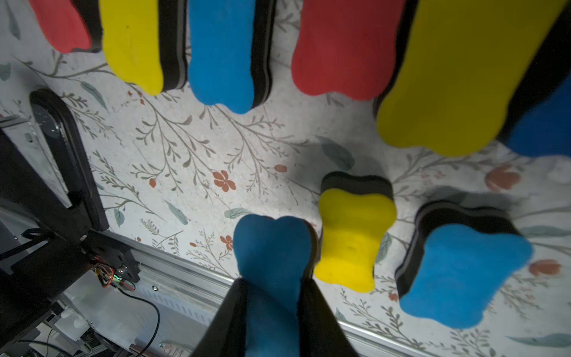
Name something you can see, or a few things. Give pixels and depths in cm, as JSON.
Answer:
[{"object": "blue eraser", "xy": [271, 244], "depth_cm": 9.0}, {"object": "yellow eraser", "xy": [351, 241], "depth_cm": 11.1}]

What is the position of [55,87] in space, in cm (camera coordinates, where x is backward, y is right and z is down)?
(-16.5, -18.3, -6.7)

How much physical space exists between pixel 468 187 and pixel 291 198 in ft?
0.308

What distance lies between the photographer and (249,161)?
0.444ft

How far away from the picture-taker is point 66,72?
0.153 metres

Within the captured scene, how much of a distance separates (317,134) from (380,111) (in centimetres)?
3.7

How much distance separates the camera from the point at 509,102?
0.066 metres

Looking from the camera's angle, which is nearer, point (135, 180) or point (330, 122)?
point (330, 122)

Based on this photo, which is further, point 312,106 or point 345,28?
point 312,106

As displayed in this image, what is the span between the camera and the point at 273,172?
132mm

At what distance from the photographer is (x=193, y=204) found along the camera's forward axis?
17.6 centimetres

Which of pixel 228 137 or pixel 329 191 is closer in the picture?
pixel 329 191

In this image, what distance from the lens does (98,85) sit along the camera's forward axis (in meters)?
0.148

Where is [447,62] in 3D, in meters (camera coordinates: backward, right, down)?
(-0.066, 0.056, -0.034)

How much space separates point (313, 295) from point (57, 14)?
18.3cm

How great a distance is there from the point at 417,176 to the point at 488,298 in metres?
0.068

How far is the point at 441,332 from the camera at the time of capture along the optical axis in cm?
14.9

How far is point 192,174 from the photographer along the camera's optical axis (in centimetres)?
15.9
